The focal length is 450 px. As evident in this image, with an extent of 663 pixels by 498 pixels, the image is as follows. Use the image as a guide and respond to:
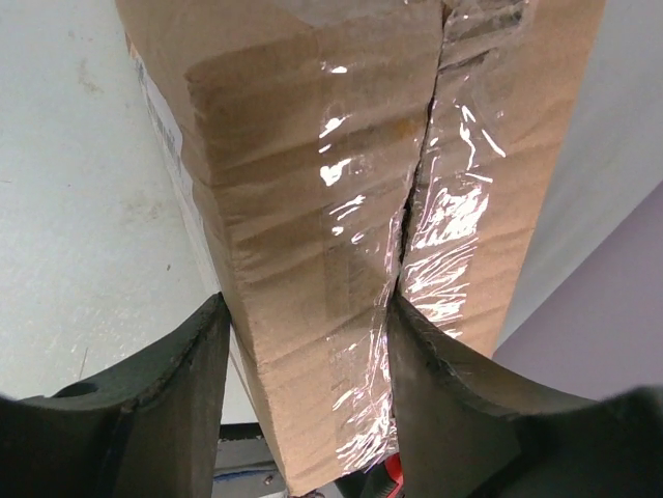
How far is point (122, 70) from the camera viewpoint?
168mm

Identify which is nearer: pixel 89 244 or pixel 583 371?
pixel 89 244

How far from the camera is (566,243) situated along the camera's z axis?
0.626 metres

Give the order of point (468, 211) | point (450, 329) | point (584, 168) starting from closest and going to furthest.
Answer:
point (468, 211)
point (450, 329)
point (584, 168)

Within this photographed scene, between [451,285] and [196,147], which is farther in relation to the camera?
[451,285]

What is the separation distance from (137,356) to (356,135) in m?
0.065

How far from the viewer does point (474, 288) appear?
0.152 metres

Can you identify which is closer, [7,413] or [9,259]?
[7,413]

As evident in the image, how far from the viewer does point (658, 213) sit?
75.9 cm

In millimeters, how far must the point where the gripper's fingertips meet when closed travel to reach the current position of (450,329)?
51

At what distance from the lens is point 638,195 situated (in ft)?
2.268

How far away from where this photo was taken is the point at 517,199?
0.135 metres

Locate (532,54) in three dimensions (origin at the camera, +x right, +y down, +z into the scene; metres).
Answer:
(0.047, -0.045, 0.104)

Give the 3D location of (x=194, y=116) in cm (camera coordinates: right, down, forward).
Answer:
(-2.4, -2.3, 7.6)

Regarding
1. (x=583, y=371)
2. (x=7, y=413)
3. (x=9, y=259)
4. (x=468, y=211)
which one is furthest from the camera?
(x=583, y=371)

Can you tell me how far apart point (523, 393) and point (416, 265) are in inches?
2.45

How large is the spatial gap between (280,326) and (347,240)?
0.096 feet

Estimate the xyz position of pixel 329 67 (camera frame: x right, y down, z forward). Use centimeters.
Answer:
(0.0, -3.3, 8.2)

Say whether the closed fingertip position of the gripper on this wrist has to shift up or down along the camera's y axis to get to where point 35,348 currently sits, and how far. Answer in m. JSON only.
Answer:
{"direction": "down", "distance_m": 0.033}

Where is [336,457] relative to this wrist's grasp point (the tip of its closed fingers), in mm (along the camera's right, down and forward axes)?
(9, 63, 25)

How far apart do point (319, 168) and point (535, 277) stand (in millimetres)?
625

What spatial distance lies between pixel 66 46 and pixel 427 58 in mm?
133

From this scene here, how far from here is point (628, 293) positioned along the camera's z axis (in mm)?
752

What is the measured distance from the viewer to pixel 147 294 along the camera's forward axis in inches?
9.65

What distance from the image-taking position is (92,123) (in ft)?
0.571

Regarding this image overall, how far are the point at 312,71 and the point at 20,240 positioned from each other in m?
0.169

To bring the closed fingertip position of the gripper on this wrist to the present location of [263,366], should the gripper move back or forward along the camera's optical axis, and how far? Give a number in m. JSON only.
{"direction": "back", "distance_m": 0.026}
